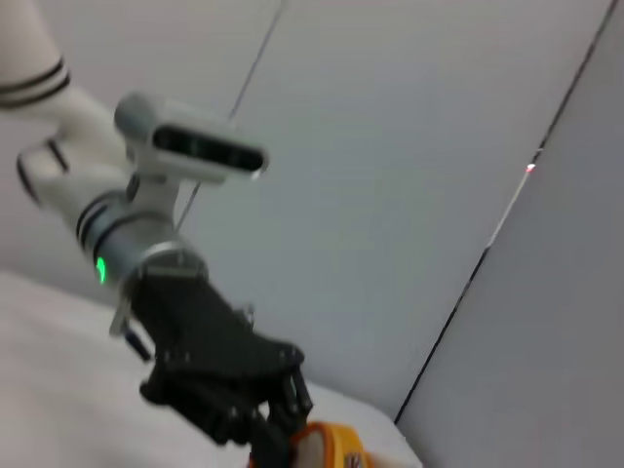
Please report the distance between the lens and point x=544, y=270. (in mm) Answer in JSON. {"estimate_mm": 766}
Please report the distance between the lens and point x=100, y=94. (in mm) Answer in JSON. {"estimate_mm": 735}
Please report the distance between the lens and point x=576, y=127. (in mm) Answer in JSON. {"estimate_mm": 831}
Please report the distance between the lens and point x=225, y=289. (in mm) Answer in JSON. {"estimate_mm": 823}
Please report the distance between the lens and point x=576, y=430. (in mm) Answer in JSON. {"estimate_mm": 625}
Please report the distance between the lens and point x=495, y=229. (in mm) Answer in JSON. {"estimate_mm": 880}
